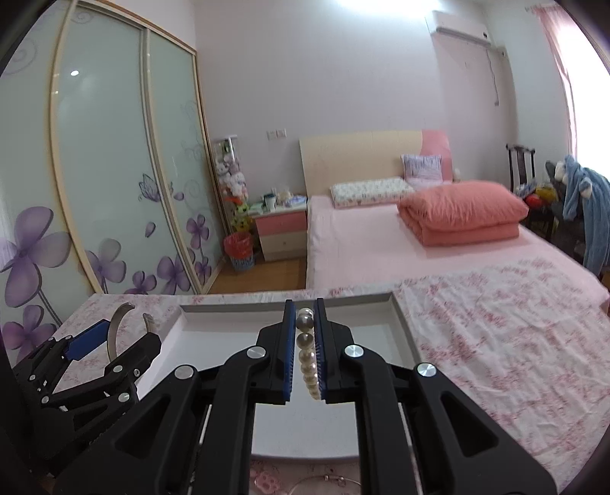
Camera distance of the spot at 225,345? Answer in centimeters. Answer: 28.7 centimeters
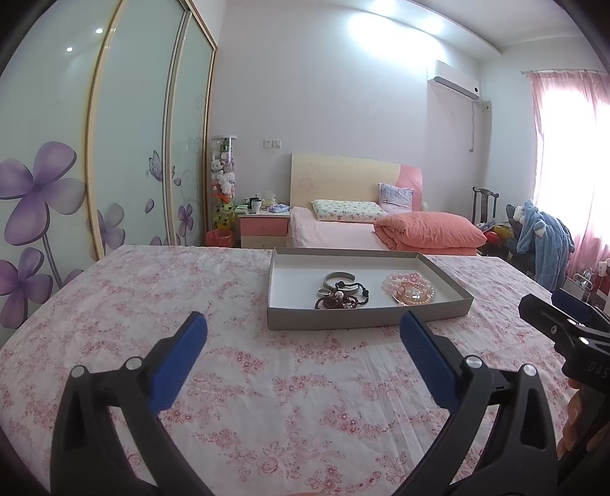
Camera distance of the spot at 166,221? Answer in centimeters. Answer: 142.4 centimeters
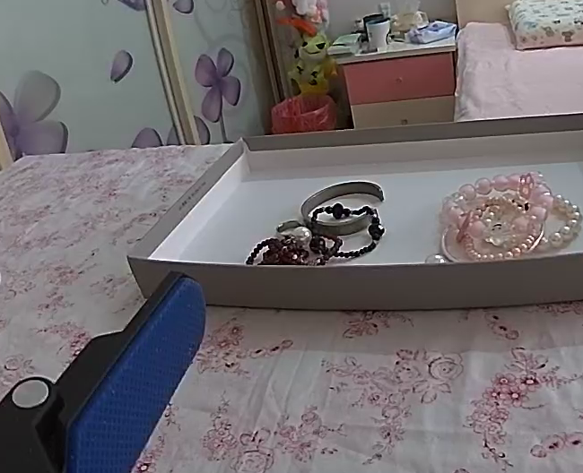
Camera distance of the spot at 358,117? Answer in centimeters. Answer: 216.1 centimeters
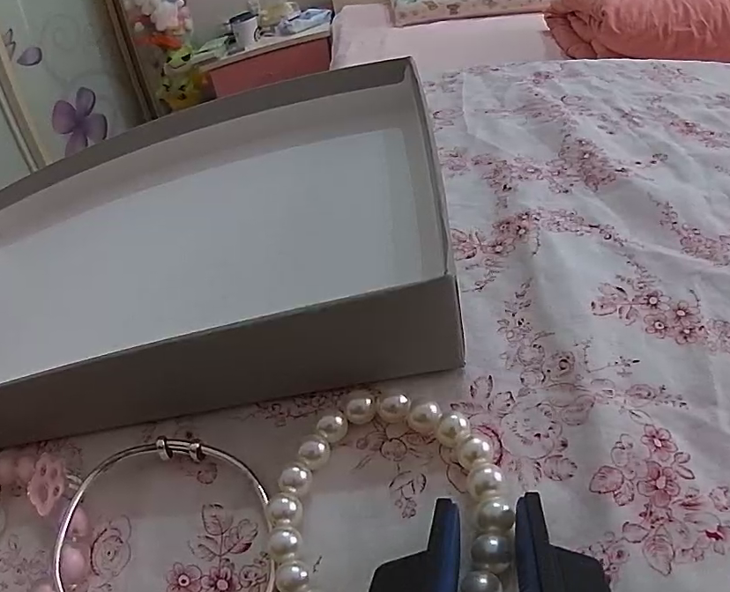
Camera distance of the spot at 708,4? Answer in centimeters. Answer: 84.1 centimeters
